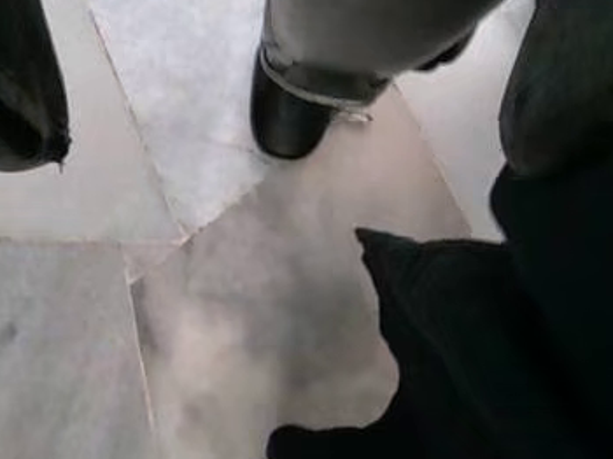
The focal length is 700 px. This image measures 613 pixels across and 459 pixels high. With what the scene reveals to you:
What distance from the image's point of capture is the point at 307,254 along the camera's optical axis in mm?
612

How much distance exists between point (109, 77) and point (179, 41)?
0.069 metres

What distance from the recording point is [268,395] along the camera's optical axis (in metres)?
0.610

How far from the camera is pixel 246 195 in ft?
2.002

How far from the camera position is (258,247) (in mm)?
610

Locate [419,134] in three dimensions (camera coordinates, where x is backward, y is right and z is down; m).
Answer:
(-0.619, 0.099, -0.085)

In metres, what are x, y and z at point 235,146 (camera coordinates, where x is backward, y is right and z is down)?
(-0.610, -0.062, -0.073)

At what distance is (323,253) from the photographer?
61.3 cm

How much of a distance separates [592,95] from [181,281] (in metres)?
0.548

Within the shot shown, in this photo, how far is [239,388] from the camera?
1.999 ft

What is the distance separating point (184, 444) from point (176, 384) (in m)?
0.053

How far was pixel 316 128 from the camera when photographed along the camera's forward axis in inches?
21.84

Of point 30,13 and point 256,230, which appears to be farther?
point 256,230

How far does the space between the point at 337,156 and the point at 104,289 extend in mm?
235

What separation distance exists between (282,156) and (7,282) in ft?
0.863

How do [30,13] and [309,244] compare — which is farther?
[309,244]

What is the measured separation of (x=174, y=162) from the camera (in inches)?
23.87

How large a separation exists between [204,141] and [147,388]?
0.726 feet

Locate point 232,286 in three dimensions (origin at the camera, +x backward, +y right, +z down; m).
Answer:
(-0.609, -0.065, 0.049)

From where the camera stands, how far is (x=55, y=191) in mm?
599

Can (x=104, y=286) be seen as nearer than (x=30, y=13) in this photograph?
No
